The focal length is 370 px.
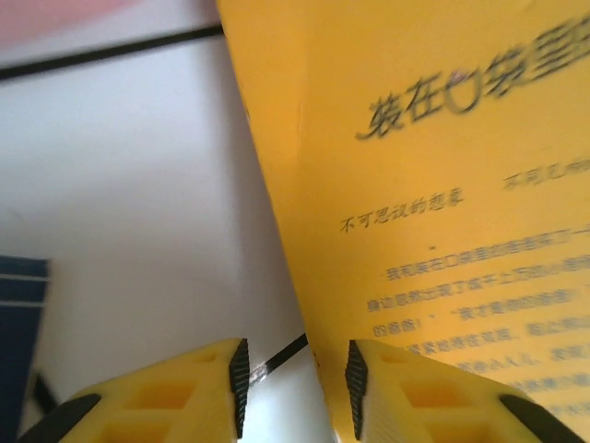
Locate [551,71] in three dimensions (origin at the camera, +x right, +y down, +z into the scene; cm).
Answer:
(6.0, -3.5, 8.4)

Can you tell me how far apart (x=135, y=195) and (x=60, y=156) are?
1.9 centimetres

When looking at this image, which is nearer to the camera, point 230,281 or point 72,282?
point 72,282

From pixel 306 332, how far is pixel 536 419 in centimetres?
6.6

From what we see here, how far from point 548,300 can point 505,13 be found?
0.070 m

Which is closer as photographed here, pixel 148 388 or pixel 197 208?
pixel 148 388

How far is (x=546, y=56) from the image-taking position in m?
0.083

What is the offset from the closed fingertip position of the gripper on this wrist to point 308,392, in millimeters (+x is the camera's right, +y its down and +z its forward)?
(4, 21, 25)

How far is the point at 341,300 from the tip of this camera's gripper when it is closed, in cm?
2.2

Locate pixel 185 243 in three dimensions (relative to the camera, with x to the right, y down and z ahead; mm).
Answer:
(-30, 5, 102)

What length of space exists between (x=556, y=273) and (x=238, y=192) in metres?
0.087

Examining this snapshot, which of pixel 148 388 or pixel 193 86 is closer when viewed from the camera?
pixel 148 388

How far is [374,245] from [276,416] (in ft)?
0.203

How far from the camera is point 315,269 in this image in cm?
10.8

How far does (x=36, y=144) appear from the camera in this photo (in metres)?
0.086

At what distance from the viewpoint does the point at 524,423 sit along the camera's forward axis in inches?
2.21

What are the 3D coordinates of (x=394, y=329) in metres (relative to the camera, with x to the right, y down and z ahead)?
(0.029, 0.030, 0.103)

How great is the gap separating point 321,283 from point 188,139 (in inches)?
2.23

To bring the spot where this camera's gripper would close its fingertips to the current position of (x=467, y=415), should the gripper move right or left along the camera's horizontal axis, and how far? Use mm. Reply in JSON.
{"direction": "right", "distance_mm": 27}

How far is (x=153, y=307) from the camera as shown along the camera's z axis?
3.79 inches

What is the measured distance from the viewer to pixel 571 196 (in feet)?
0.283

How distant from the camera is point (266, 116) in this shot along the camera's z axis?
0.338 ft

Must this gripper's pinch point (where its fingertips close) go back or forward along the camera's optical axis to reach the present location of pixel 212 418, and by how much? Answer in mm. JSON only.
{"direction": "back", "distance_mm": 28}

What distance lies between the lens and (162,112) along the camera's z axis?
101 millimetres

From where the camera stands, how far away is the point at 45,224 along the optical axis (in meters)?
0.086
